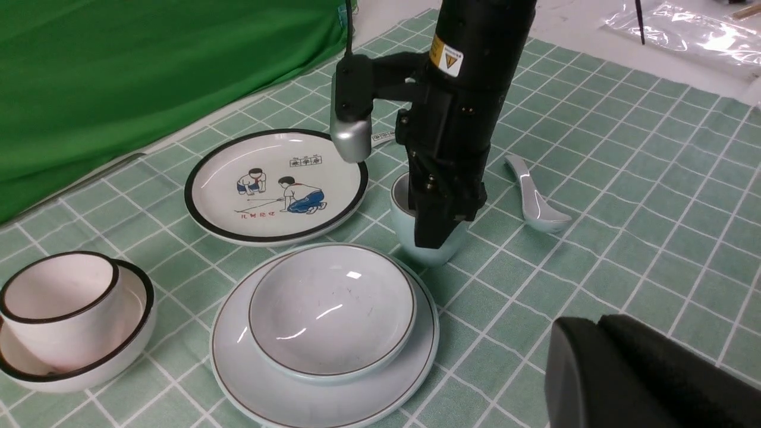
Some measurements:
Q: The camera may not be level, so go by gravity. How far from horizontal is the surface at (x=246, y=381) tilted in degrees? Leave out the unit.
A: 21
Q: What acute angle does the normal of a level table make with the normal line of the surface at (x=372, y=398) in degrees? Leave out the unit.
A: 15
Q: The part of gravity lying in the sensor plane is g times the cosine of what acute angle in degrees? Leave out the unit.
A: 42
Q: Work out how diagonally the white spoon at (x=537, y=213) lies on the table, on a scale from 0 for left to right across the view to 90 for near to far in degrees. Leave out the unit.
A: 74
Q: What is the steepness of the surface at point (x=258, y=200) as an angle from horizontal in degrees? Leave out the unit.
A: 1
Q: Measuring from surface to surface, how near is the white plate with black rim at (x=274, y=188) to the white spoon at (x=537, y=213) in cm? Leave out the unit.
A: 15.5
